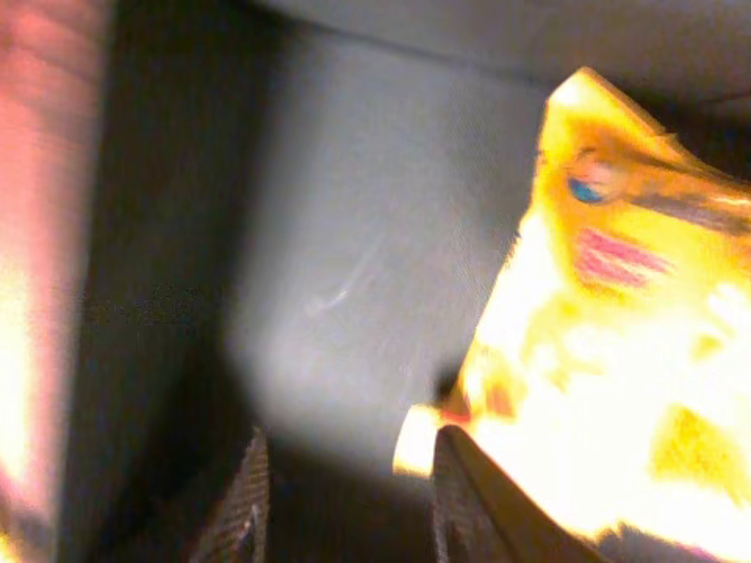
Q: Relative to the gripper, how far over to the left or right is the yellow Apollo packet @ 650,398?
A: For the yellow Apollo packet @ 650,398: 2.9 inches to the right.
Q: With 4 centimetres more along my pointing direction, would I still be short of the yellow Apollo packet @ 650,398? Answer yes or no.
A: No.
